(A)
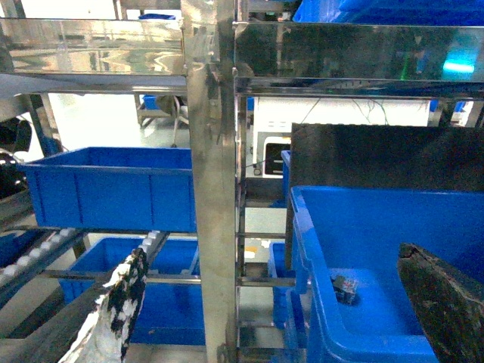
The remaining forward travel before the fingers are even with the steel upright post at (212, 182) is 15 centimetres.
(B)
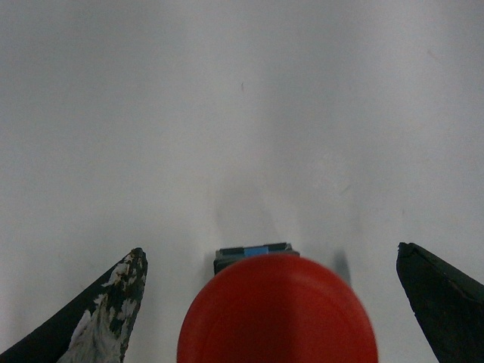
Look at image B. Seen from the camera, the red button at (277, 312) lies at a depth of 7 centimetres.
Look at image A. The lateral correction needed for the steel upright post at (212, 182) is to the left.
